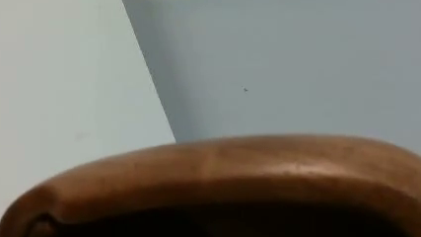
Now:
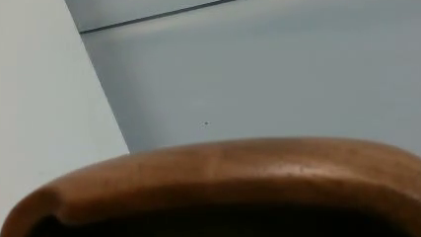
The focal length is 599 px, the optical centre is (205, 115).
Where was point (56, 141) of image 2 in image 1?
[95, 101]
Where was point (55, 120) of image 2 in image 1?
[94, 80]
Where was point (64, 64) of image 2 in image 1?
[104, 24]
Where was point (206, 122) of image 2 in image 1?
[244, 88]
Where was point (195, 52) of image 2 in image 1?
[237, 16]
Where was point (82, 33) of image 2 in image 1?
out of view
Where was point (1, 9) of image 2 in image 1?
out of view
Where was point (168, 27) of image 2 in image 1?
out of view
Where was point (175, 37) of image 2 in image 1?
out of view
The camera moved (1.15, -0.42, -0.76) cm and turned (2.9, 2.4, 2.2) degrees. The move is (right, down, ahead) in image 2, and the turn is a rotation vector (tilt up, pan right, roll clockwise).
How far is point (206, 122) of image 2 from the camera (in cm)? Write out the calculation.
Same point in image 1: (244, 88)
Lens distortion: small
With the camera's turn undone = (244, 88) rotated by (-2.9, -2.4, -2.2) degrees = (218, 117)
Disparity in x = 218 - 206 = 12 px
Pixels from centre = 218 - 205 = 13 px
Depth = (focal length × move right - pixels from centre × move ahead) / disparity = (599 × 1.15 - 13 × (-0.76)) / 12 = (688.85 - (-9.88)) / 12 = 698.73 / 12 = 58.2 cm
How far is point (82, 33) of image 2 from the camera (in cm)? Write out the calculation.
Same point in image 1: out of view, so can't triangulate
Estimated depth ≈ 57.3 cm
